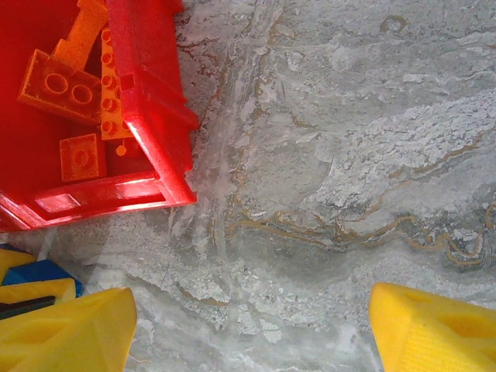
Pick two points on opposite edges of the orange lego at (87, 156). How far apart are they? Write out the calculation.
Physical size ≈ 3.3 cm
Endpoints: (61, 160), (104, 154)
Apparent size = sqrt((104 - 61)^2 + (160 - 154)^2) = 43 px
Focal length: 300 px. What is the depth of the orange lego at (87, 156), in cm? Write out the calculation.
Distance from the camera = focal length * physical size / apparent size = 300 * 3.3 / 43 = 23.0 cm
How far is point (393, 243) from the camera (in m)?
0.18
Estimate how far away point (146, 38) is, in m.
0.16
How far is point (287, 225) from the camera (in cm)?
19.5
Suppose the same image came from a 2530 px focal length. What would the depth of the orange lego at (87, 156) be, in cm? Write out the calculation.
Distance from the camera = focal length * physical size / apparent size = 2530 * 3.3 / 43 = 194.2 cm
